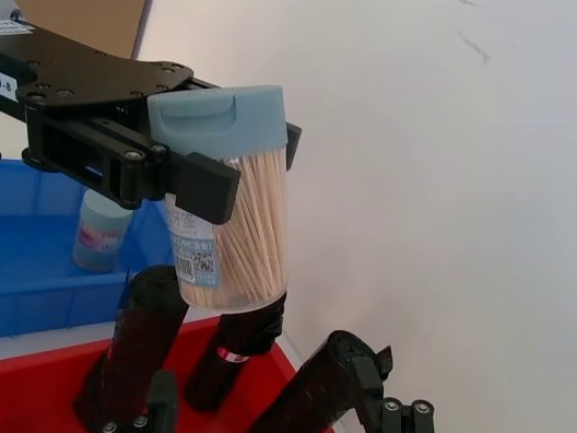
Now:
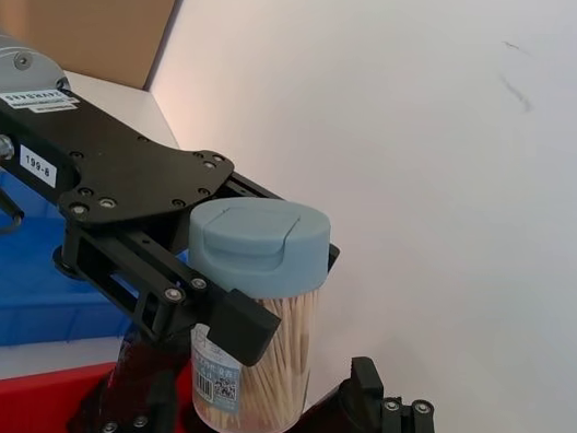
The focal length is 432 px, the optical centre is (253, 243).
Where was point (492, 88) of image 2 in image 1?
[451, 44]
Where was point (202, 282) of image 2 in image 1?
moved
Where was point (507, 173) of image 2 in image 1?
[472, 124]
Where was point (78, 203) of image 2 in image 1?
moved
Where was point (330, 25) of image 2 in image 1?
[296, 4]
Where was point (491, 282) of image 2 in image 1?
[467, 230]
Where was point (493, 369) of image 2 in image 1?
[476, 312]
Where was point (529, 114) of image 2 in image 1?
[487, 65]
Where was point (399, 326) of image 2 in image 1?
[386, 285]
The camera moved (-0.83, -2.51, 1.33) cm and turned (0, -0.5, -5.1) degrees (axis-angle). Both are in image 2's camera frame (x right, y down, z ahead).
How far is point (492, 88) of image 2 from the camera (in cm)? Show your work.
Match in image 1: (451, 44)
Lens distortion: small
Corrected for the turn = (451, 44) rotated by (0, 0.5, 5.1) degrees = (473, 62)
Parallax in y = 62 - 88 = -26 px
Pixels from centre = 62 - 243 = -181 px
Depth = (focal length · move down - pixels from centre · move ahead) / parallax = (432 · (-2.51) - (-181) · 1.33) / (-26) = (-1084.32 - (-240.73)) / (-26) = -843.59 / (-26) = 32.4 cm
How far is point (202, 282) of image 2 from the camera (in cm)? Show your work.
Match in image 1: it moved, so can't triangulate
Depth ≈ 12.8 cm
